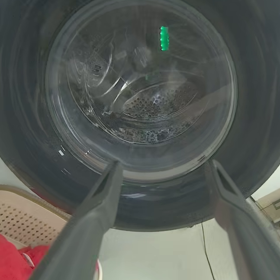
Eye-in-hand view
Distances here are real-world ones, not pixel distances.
Measured point to point, the spot at pixel <123, 278> and the spot at pixel <173, 222> are 41 cm apart.
Measured point to point, the spot at pixel <177, 270> and the spot at pixel <173, 176> are 71 cm apart.
Measured point to point, the spot at pixel <114, 80> and the spot at pixel <18, 146> are 18 cm apart.
The z-distance from the camera to the spot at pixel <173, 176> is 38 cm.
